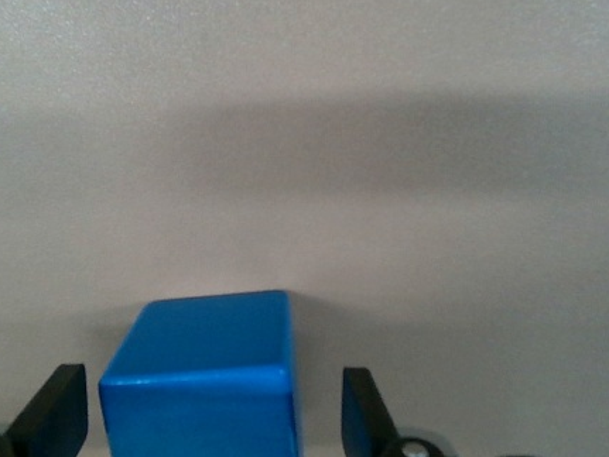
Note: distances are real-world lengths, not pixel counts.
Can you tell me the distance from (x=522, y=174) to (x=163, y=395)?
0.12 meters

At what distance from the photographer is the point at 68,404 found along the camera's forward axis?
13.8cm

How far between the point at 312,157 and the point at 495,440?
117mm

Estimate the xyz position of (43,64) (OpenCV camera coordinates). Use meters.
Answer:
(-0.079, -0.050, 0.156)

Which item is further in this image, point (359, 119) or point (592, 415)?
point (592, 415)

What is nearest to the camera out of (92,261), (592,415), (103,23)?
(103,23)

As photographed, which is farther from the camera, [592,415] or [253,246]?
[592,415]

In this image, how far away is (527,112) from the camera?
16.6 cm

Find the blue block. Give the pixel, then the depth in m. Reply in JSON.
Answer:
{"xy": [202, 443], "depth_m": 0.135}

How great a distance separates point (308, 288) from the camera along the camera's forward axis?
0.588ft

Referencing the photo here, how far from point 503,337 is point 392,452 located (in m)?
0.09

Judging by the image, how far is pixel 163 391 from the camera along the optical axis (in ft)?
0.43

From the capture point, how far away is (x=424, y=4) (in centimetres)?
15.6

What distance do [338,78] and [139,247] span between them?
82mm

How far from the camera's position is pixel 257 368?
0.13 m

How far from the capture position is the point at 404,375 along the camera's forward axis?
189mm

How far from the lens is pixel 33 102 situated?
0.16 meters

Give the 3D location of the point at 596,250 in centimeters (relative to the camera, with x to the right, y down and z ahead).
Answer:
(9.1, 0.6, 18.0)
